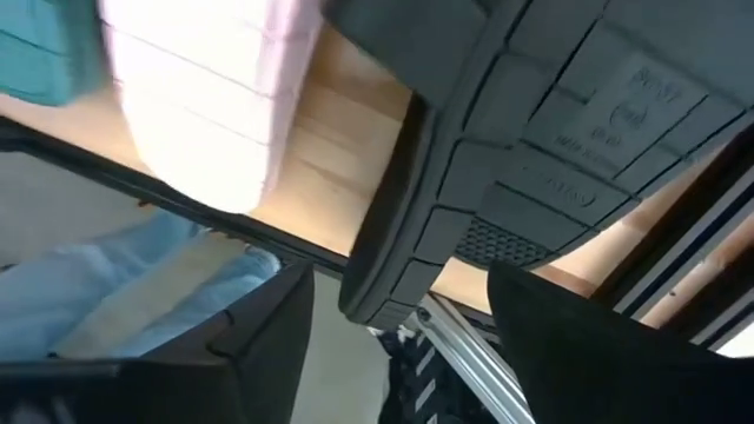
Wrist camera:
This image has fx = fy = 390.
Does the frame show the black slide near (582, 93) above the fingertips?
Yes.
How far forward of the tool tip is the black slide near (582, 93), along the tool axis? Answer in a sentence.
Along the tool axis, the black slide near (582, 93) sits beyond the tool tip by 48 millimeters.
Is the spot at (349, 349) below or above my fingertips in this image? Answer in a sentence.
The spot at (349, 349) appears below the fingertips in the image.
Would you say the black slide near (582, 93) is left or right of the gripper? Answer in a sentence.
To grasp the black slide near (582, 93), the jaws have to slide right.
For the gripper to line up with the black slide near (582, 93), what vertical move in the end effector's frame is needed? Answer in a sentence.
From the hand camera's perspective, the black slide near (582, 93) is offset from the gripper centerline by 47 millimeters up.
